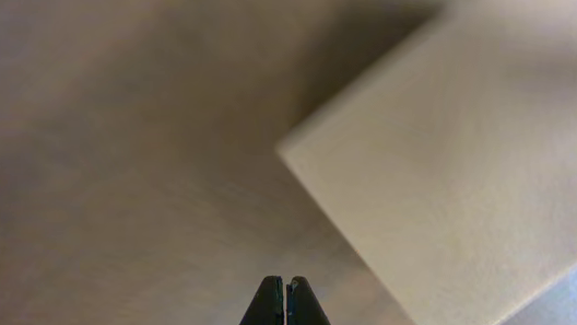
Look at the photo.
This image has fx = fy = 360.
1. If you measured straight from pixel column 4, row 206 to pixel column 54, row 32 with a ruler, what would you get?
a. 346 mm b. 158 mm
b
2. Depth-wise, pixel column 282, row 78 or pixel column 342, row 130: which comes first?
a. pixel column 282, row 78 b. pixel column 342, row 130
b
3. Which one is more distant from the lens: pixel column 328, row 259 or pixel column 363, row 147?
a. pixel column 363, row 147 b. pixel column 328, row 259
b
